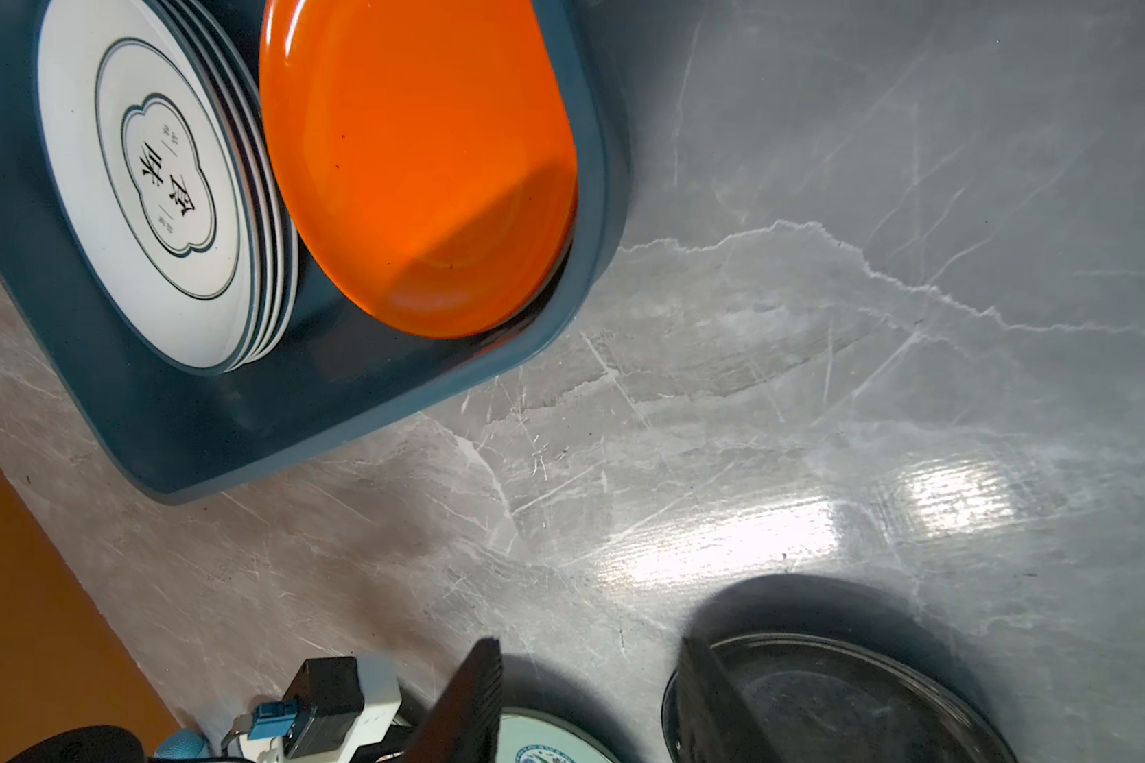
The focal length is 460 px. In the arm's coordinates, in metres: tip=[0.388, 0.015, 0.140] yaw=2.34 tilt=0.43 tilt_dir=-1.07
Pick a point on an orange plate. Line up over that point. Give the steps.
Orange plate: at (419, 135)
Where the gripper would land: (700, 421)
Offset right in the picture ≈ -0.123 m
Offset up in the picture ≈ 0.109 m
Picture right, in the arm's axes = (cos(yaw), sin(yaw)) = (cos(2.34), sin(2.34)) = (-0.696, 0.718)
Picture up, in the arm's axes = (-sin(yaw), cos(yaw)) = (-0.718, -0.696)
Move = offset right * picture right + offset up * picture up = -0.123 * (-0.696, 0.718) + 0.109 * (-0.718, -0.696) = (0.007, -0.164) m
Goal = tip + move = (0.388, 0.015) + (0.007, -0.164) = (0.395, -0.149) m
Length of the move = sqrt(0.007^2 + (-0.164)^2) = 0.164 m
Lined up already (within 0.02 m)? 0.164 >= 0.02, so no
